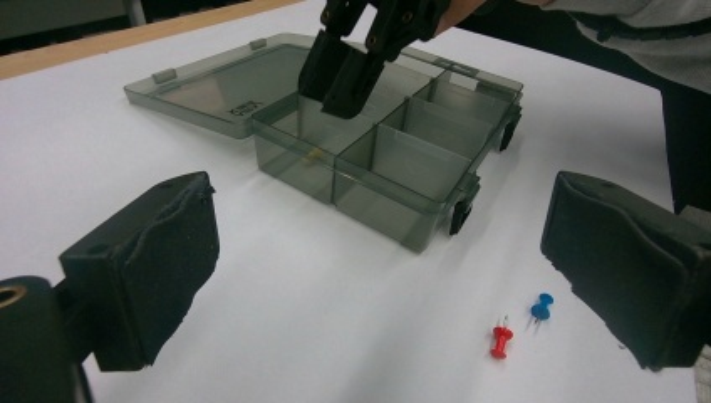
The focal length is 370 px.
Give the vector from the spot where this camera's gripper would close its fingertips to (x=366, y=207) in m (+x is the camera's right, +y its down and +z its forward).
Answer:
(-0.004, 0.001, 0.104)

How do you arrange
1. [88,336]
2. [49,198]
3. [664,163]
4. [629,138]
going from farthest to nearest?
[629,138] → [664,163] → [49,198] → [88,336]

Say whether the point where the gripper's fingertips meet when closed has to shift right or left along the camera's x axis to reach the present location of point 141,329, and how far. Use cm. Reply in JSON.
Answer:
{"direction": "left", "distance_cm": 4.8}

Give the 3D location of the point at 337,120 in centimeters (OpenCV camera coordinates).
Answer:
(-1.2, -5.6, 25.2)

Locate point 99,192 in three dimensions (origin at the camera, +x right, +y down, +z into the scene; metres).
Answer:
(-0.155, -0.006, 0.219)

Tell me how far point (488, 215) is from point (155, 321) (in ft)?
0.72

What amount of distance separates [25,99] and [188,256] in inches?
12.32

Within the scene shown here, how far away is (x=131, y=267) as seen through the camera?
0.203 feet

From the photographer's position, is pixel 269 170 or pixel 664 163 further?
pixel 664 163

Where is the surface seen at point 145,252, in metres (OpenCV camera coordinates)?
(-0.038, 0.009, 0.065)

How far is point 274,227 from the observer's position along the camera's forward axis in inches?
8.47

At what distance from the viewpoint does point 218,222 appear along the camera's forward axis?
213mm

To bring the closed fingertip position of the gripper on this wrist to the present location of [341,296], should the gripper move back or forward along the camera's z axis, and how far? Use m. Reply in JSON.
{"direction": "forward", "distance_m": 0.074}

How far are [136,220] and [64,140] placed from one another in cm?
24.8

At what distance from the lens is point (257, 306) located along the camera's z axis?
176 mm

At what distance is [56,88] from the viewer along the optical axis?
0.984ft

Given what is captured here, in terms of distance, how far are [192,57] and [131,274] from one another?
0.38 metres

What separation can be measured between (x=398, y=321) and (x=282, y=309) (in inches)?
2.24

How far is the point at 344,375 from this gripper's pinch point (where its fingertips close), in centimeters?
8.7

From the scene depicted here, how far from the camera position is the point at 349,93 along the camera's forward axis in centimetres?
21.1

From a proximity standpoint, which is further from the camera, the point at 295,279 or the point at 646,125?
the point at 646,125

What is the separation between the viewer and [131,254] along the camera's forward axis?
0.06m

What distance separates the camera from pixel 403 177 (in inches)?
9.66

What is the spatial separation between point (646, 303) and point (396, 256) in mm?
151

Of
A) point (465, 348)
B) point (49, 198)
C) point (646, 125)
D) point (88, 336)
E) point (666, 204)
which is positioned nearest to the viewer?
point (88, 336)

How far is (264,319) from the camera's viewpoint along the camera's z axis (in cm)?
17.1

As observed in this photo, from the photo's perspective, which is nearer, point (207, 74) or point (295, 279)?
point (295, 279)
